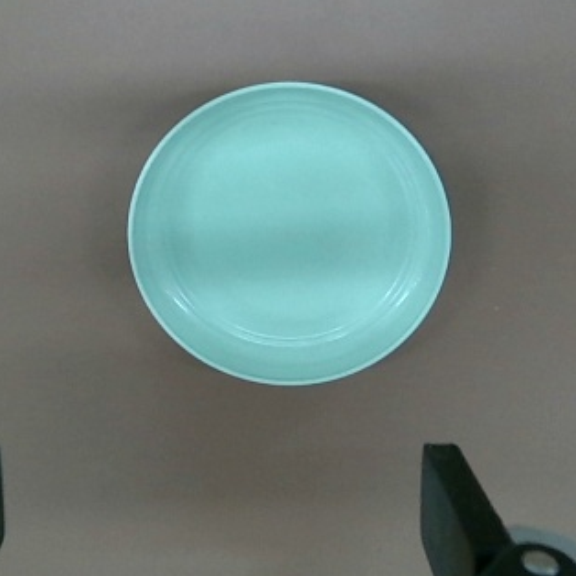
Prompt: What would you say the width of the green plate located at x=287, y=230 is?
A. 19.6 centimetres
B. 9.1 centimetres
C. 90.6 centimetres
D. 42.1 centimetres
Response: A

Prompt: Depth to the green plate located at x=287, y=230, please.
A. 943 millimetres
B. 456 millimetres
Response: B

